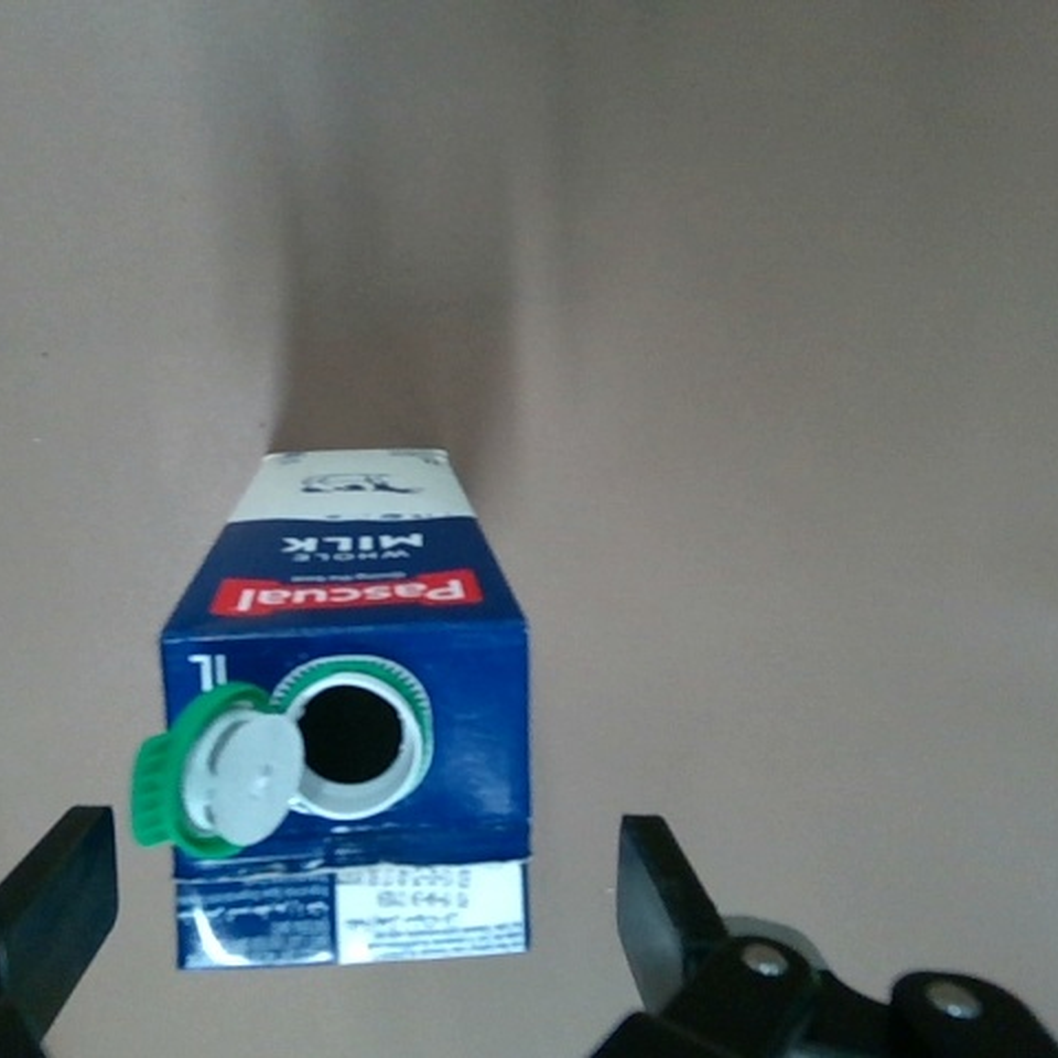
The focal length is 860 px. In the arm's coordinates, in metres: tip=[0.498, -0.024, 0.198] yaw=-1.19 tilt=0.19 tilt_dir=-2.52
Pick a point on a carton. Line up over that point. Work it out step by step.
Carton: at (333, 783)
Spot straight below the gripper: (368, 833)
Offset right in the picture ~ -0.007 m
Offset up in the picture ~ 0.009 m
Picture right, in the arm's axes = (cos(yaw), sin(yaw)) = (cos(-1.19), sin(-1.19)) = (0.372, -0.928)
Picture up, in the arm's axes = (-sin(yaw), cos(yaw)) = (0.928, 0.372)
Move = offset right * picture right + offset up * picture up = -0.007 * (0.372, -0.928) + 0.009 * (0.928, 0.372) = (0.006, 0.010) m
Goal = tip + move = (0.498, -0.024) + (0.006, 0.010) = (0.504, -0.014) m
Distance to move = sqrt(0.006**2 + 0.010**2) = 0.012 m
Already lined up (within 0.02 m)? 0.012 < 0.02, so yes
